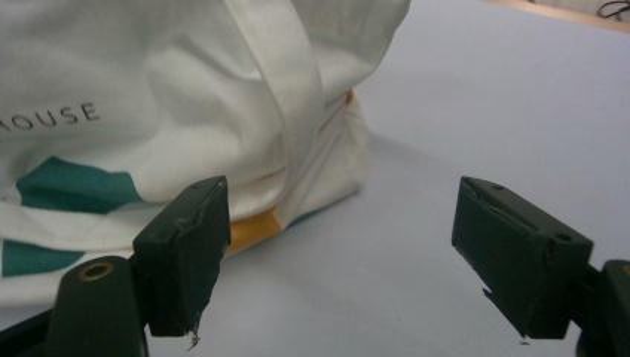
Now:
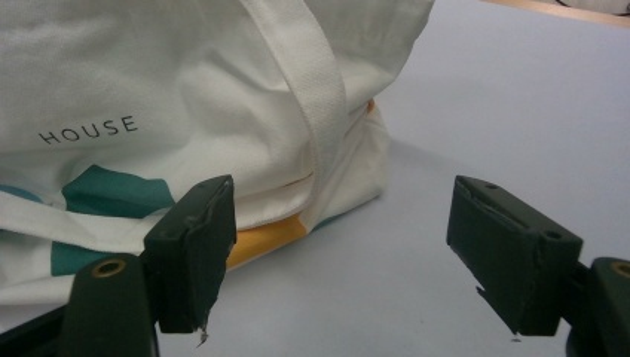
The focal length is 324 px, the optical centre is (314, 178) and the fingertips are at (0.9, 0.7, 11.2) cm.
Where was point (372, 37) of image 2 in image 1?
[351, 25]
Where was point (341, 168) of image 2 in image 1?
[317, 162]
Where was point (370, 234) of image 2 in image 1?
[349, 230]
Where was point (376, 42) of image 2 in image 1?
[355, 30]
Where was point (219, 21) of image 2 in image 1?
[189, 4]
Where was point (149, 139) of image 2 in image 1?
[112, 128]
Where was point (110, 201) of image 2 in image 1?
[70, 196]
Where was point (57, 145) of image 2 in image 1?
[7, 133]
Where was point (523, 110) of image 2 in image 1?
[506, 107]
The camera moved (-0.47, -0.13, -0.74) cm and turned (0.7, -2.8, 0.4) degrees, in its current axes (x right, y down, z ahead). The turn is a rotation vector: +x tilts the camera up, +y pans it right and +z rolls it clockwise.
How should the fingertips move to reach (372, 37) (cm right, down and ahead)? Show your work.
Match in image 1: (351, 25)
Lens distortion: small
Corrected for the turn = (351, 25) rotated by (-0.7, 2.8, -0.4) degrees = (366, 28)
Disparity in y = 28 - 37 = -9 px, too small to triangulate
Depth by eye: about 18.4 cm
Right of the camera = (x - centre x) * depth / focal length = (372 - 314) * 18.4 / 324 = 3.3 cm
Down from the camera = (y - centre y) * depth / focal length = (37 - 178) * 18.4 / 324 = -8.0 cm
From the fingertips = (right, down, depth) - fingertips = (3.3, -8.0, 18.4) - (0.9, 0.7, 11.2) = (2.4, -8.7, 7.2) cm
Between the fingers? no
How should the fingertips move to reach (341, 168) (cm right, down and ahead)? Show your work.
Match in image 1: (317, 162)
Lens distortion: small
Corrected for the turn = (317, 162) rotated by (-0.7, 2.8, -0.4) degrees = (333, 166)
Disparity in x = 333 - 341 = -8 px, too small to triangulate
Depth by eye: about 20.6 cm
Right of the camera = (x - centre x) * depth / focal length = (341 - 314) * 20.6 / 324 = 1.7 cm
Down from the camera = (y - centre y) * depth / focal length = (168 - 178) * 20.6 / 324 = -0.6 cm
From the fingertips = (right, down, depth) - fingertips = (1.7, -0.6, 20.6) - (0.9, 0.7, 11.2) = (0.8, -1.3, 9.4) cm
Between the fingers? no
